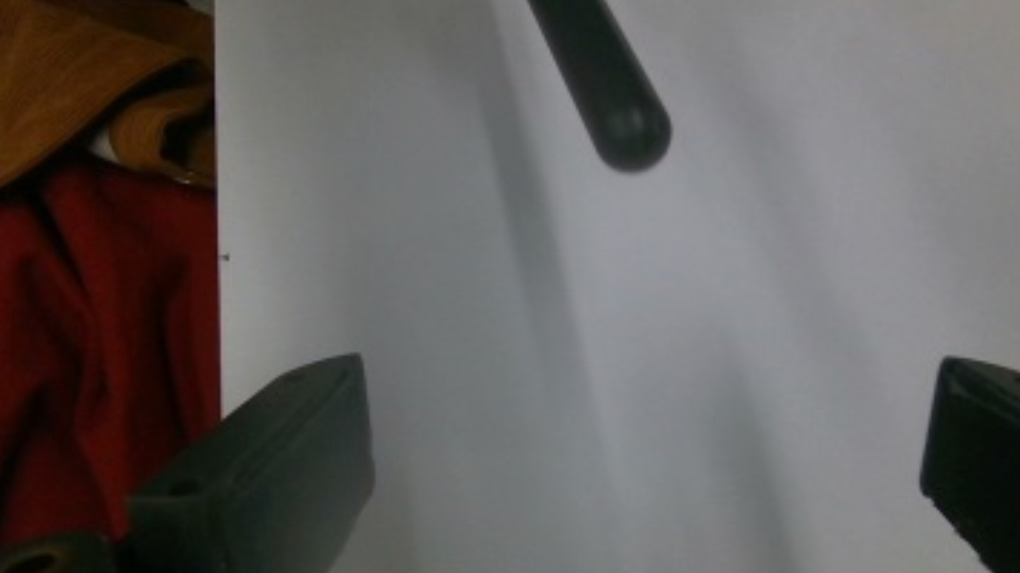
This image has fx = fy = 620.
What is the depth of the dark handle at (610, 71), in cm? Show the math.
True size ≈ 1.1 cm
Opposite edges: (571, 91), (635, 59)
Size in pixels = √((635 − 571)² + (91 − 59)²) = 72 px
Distance = focal length × true size / size in pixels = 620 × 1.1 / 72 = 9.5 cm
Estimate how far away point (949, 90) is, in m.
0.176
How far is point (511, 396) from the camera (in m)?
0.167
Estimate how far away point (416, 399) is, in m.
0.167
